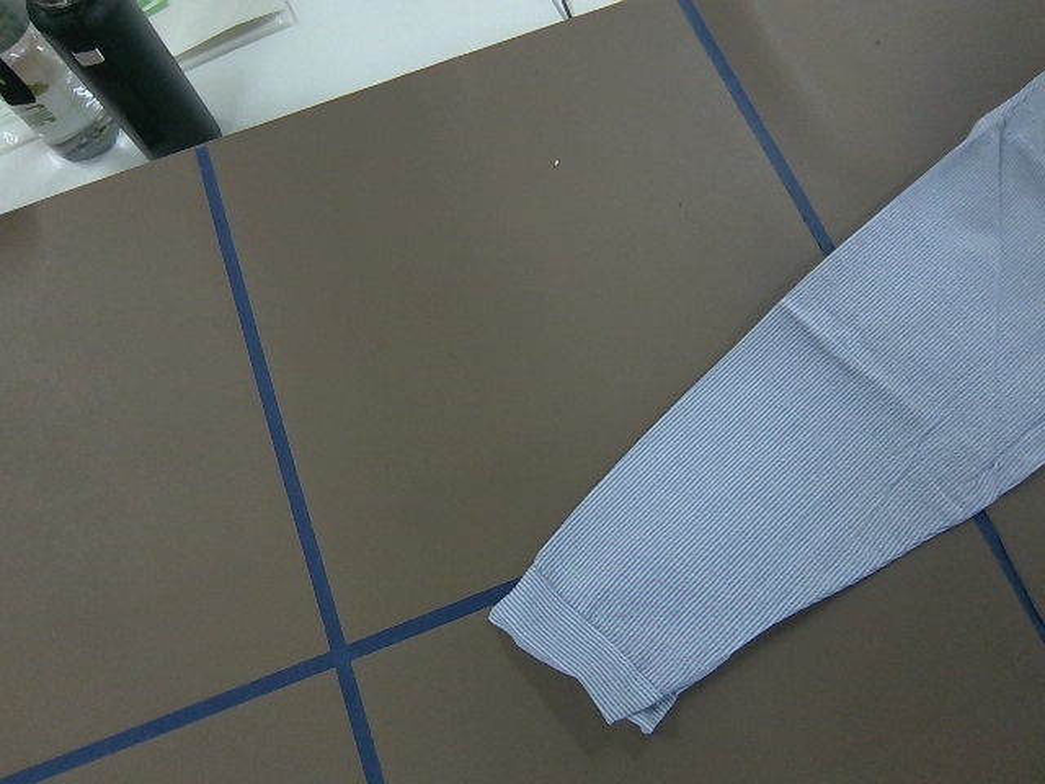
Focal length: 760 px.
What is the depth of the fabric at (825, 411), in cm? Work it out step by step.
True size ≈ 17.0 cm
Opposite edges: (753, 331), (935, 534)
Size in the image = √((935 - 753)² + (534 - 331)²) = 273 px
Depth = focal length × true size / size in the image = 760 × 17.0 / 273 = 47.3 cm
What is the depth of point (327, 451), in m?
0.509
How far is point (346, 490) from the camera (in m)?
0.500
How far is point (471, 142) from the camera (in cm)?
57.9
